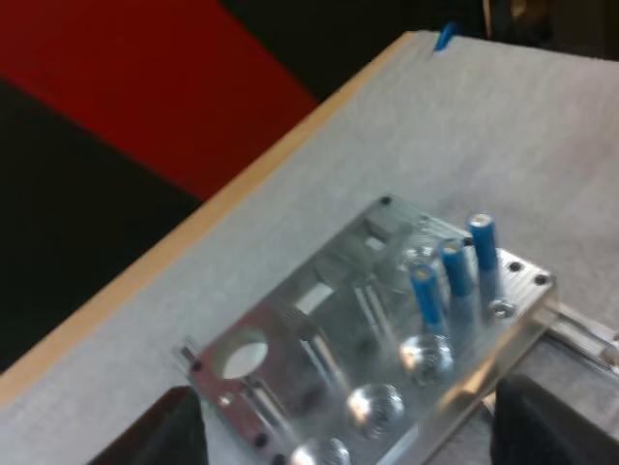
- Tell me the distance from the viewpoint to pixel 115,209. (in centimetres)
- Approximately 100.8 centimetres.
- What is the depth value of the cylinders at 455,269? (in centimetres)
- Approximately 42.4 centimetres.
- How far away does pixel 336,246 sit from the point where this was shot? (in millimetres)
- Approximately 522 millimetres.
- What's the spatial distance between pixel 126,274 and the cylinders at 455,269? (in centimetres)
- Approximately 41.4 centimetres.
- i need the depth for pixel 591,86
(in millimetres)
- Approximately 643 millimetres.
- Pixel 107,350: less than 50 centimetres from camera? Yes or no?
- No.
